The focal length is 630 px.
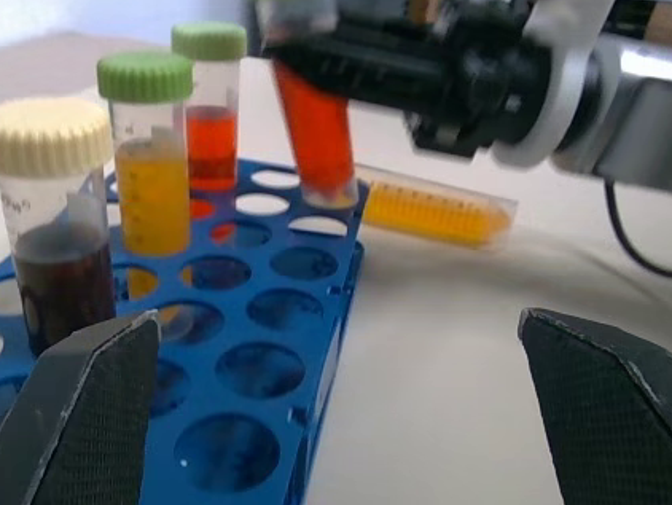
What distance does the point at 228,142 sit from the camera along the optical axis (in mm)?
317

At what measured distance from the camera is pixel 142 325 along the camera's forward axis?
0.094m

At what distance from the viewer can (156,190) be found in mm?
249

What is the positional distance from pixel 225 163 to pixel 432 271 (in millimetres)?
126

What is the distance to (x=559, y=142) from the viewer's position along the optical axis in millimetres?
300

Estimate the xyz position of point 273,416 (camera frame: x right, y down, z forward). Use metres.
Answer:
(-0.018, 0.048, 0.180)

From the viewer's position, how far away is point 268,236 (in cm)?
28.5

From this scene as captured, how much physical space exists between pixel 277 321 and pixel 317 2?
129 millimetres

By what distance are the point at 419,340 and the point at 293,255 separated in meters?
0.072

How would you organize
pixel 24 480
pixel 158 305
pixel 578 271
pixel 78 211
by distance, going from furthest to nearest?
pixel 578 271 > pixel 158 305 > pixel 78 211 > pixel 24 480

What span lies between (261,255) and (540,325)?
176 mm

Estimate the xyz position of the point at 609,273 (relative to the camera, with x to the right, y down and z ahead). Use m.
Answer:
(0.152, 0.012, 0.363)

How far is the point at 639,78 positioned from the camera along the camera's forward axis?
0.289 m

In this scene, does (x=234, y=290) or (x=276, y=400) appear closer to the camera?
(x=276, y=400)

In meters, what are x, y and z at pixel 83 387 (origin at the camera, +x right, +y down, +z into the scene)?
(-0.029, 0.016, 0.069)

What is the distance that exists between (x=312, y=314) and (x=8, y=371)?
10.5 cm

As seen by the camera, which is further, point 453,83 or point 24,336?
point 453,83

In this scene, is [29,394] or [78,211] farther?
[78,211]

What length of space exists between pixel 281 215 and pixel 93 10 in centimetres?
73.1

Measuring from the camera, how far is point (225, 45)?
28.8cm

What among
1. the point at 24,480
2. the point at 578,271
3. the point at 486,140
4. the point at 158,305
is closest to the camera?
the point at 24,480

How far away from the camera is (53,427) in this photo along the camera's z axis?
0.206ft

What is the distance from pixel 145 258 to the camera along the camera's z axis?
0.257 meters
